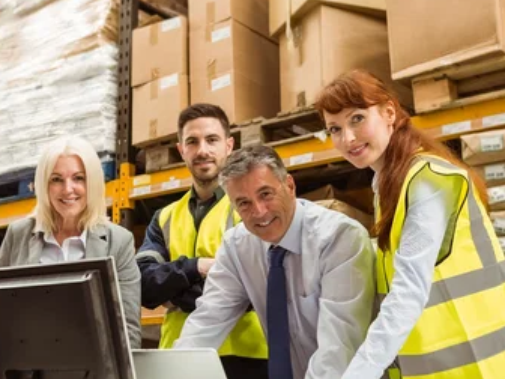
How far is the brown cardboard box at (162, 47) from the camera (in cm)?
388.2
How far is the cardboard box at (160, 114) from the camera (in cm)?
378.5
